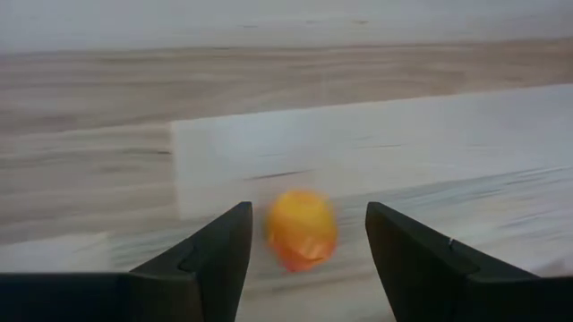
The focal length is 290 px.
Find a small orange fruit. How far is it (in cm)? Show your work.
Location: (303, 229)
Opposite edges: (288, 192), (313, 265)
Size in the image = √((313 − 288)² + (265 − 192)²) = 77 px
Physical size ≈ 3.2 cm
Distance from the camera = focal length × physical size / size in the image = 290 × 3.2 / 77 = 12.1 cm
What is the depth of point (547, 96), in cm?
15.8
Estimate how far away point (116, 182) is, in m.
0.125
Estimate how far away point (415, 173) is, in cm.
14.4
